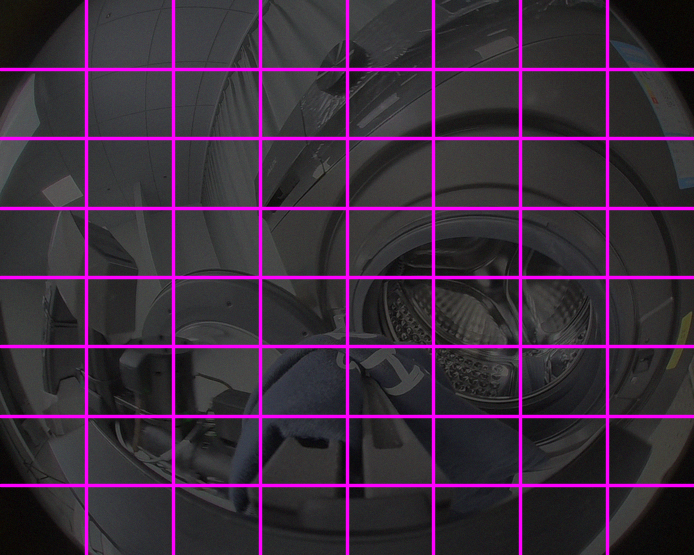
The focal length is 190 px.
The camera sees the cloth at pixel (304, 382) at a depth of 6.6 centimetres.
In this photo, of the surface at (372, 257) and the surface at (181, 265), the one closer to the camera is the surface at (372, 257).
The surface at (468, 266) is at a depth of 38.3 centimetres.
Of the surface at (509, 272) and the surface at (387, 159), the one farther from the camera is the surface at (509, 272).
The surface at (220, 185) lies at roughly 199.0 centimetres from the camera.
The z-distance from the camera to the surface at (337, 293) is 28.8 centimetres.
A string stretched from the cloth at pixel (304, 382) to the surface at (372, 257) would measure 16.0 centimetres.
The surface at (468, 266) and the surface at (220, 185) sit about 275.5 centimetres from each other.
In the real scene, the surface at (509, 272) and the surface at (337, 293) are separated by 35.7 centimetres, point to point.
